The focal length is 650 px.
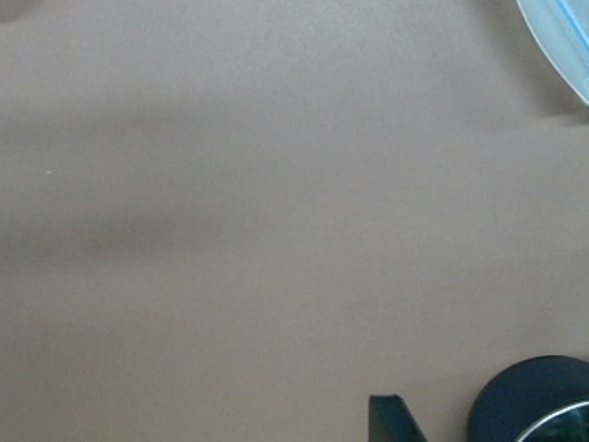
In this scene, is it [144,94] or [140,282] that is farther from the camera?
[140,282]

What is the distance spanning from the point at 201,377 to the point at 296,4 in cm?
35.6

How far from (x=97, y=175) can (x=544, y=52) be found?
15.34 inches

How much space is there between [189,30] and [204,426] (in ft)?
1.234

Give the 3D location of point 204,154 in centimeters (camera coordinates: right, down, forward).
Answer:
(-8.0, -5.9, 56.5)

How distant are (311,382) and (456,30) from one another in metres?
0.349

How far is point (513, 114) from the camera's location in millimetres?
582

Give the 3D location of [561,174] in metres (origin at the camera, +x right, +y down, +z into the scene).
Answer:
(0.237, -0.043, 0.603)

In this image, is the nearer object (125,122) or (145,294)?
(125,122)

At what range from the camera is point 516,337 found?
64.5 centimetres

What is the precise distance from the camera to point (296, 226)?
592 millimetres

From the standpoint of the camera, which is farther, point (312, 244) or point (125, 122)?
point (312, 244)

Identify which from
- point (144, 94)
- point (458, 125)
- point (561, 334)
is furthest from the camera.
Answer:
point (561, 334)

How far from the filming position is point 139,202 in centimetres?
57.1

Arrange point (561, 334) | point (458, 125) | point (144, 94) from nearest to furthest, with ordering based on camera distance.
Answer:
point (144, 94) < point (458, 125) < point (561, 334)

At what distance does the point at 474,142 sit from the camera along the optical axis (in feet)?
1.924

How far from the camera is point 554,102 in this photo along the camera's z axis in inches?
22.96

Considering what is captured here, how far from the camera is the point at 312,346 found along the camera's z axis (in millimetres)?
627

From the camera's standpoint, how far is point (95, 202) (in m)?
0.567

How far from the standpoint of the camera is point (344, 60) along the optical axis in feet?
1.818

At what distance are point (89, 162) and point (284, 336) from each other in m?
0.243

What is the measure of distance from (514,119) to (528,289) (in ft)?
0.530

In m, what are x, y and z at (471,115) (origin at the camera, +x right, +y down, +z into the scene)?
(0.153, -0.093, 0.579)
